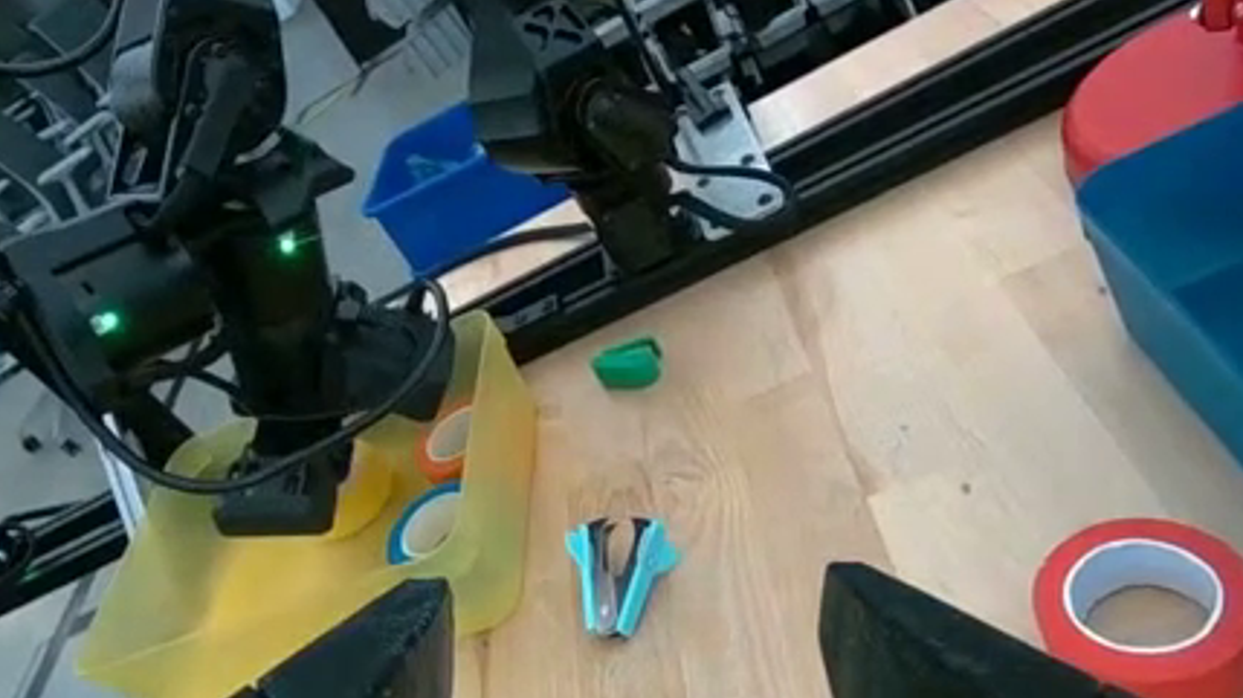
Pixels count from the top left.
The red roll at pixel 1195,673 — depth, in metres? That's 0.268 metres.
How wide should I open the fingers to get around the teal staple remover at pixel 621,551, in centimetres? 4.3 centimetres, roughly.
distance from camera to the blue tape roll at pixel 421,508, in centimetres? It's 50.8 centimetres away.
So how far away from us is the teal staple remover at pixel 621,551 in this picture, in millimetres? That's 451 millimetres.
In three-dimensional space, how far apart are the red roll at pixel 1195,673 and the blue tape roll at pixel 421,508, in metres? I'd say 0.350 metres.
